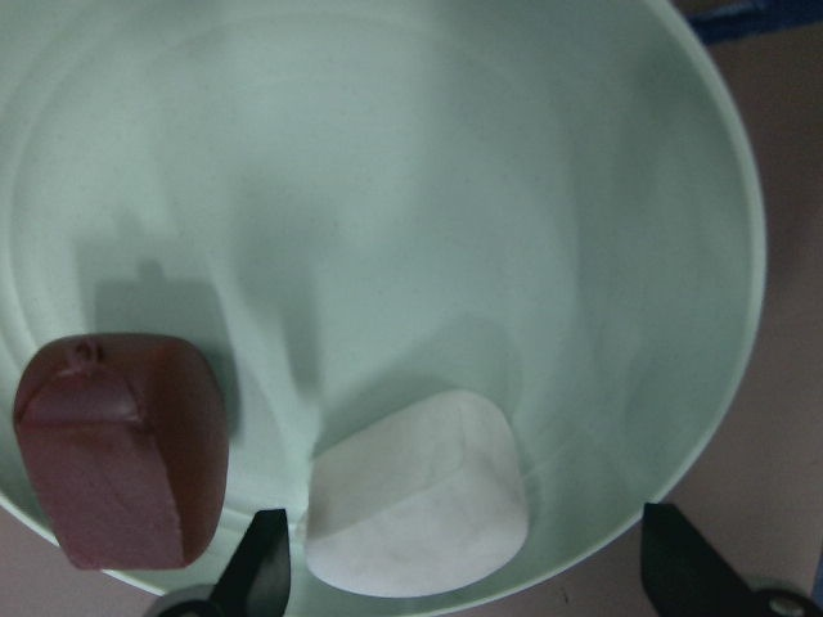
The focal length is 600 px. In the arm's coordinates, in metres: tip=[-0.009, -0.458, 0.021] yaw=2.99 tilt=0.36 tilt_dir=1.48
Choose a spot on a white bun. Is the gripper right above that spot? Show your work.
White bun: at (419, 496)
Where the gripper would land: (461, 524)
Gap right in the picture ≈ -0.011 m
Gap up in the picture ≈ 0.022 m
Picture right, in the arm's axes = (cos(yaw), sin(yaw)) = (cos(2.99), sin(2.99)) = (-0.989, 0.151)
Picture up, in the arm's axes = (-sin(yaw), cos(yaw)) = (-0.151, -0.989)
Move = gap right × picture right + gap up × picture up = -0.011 × (-0.989, 0.151) + 0.022 × (-0.151, -0.989) = (0.008, -0.023) m
New position = tip + move = (-0.009, -0.458) + (0.008, -0.023) = (-0.001, -0.481) m
Distance to move = √(0.008² + (-0.023)²) = 0.024 m
Lined up (within 0.02 m)? 0.024 ≥ 0.02, so no
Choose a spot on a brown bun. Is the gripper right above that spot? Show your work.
Brown bun: at (122, 451)
Where the gripper would land: (461, 524)
Gap right in the picture ≈ -0.074 m
Gap up in the picture ≈ 0.042 m
Picture right, in the arm's axes = (cos(yaw), sin(yaw)) = (cos(2.99), sin(2.99)) = (-0.989, 0.151)
Picture up, in the arm's axes = (-sin(yaw), cos(yaw)) = (-0.151, -0.989)
Move = gap right × picture right + gap up × picture up = -0.074 × (-0.989, 0.151) + 0.042 × (-0.151, -0.989) = (0.067, -0.053) m
New position = tip + move = (-0.009, -0.458) + (0.067, -0.053) = (0.058, -0.511) m
Distance to move = √(0.067² + (-0.053)²) = 0.085 m
Lined up (within 0.02 m)? 0.085 ≥ 0.02, so no
